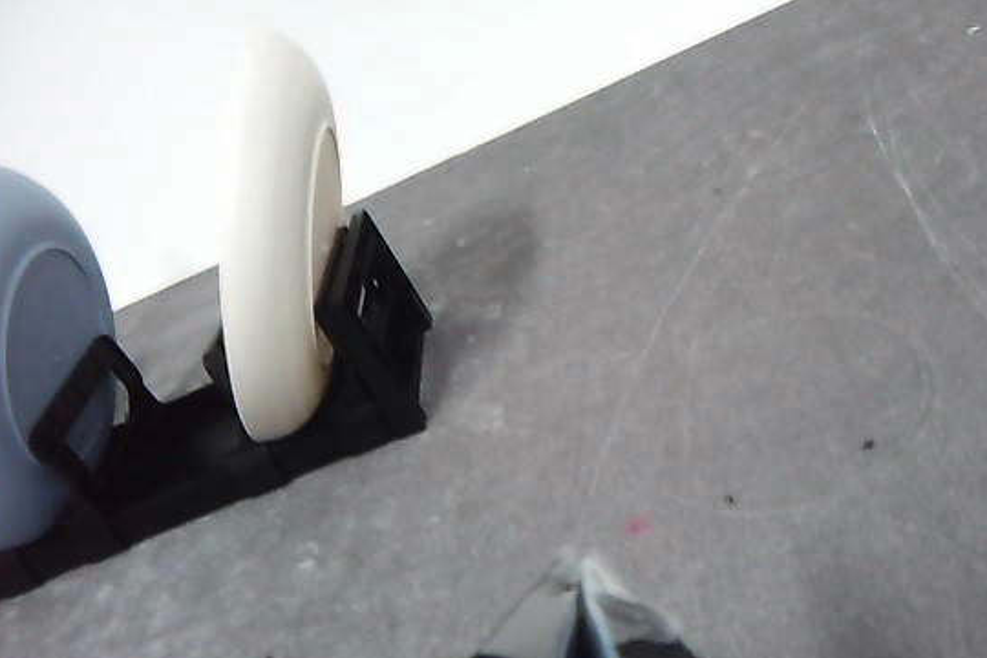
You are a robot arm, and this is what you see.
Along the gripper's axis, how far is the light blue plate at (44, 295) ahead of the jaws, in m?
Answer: 0.303
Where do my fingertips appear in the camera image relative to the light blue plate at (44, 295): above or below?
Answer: below
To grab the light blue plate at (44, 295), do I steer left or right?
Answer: left
